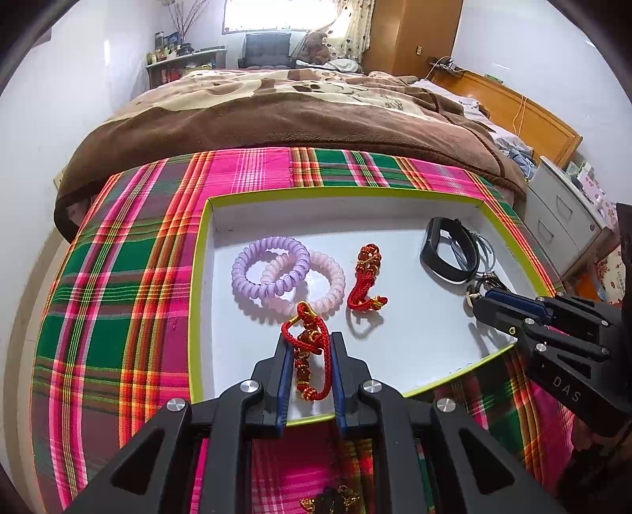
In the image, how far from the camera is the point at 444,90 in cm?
118.4

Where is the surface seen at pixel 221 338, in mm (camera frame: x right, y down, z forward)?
(-54, 37, 134)

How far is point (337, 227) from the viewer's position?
0.197 metres

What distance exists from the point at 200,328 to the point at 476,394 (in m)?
0.179

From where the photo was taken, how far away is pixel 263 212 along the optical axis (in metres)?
0.180

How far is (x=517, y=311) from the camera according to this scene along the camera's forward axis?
0.394ft

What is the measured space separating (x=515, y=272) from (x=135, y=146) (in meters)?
0.752

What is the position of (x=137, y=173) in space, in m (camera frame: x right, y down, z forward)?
(-0.225, -0.132, 0.229)

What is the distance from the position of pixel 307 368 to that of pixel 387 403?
0.057 meters

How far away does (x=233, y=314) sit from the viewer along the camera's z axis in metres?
0.144

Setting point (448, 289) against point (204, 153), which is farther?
point (204, 153)

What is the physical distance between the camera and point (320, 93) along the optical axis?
0.675m

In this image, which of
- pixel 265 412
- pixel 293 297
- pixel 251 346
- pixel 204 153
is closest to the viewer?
pixel 265 412

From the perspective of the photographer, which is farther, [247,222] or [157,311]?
[247,222]

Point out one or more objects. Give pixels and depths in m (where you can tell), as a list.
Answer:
- purple coil tie [238,273]
- red knot charm [365,273]: 0.163 m
- pink coil tie [336,283]

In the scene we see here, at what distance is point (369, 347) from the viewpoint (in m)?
0.140

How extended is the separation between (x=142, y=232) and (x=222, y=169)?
0.380 feet

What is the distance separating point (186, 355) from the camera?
0.413ft
